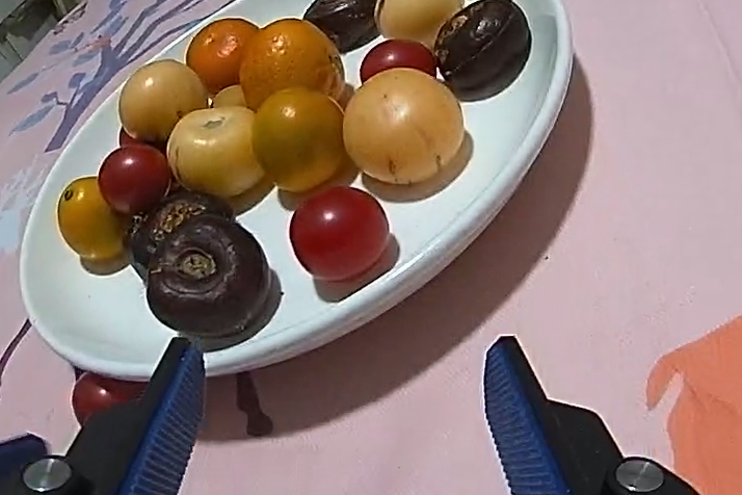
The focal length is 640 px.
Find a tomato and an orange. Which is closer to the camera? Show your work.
Tomato: pixel (340, 229), depth ≈ 19.2 cm
Orange: pixel (288, 51), depth ≈ 25.8 cm
Comparison: 19.2 < 25.8
Closer: tomato
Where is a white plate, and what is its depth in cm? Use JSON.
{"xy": [91, 318], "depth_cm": 24.0}
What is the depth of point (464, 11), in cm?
24.8
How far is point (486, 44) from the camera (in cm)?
23.4
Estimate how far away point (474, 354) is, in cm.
17.6
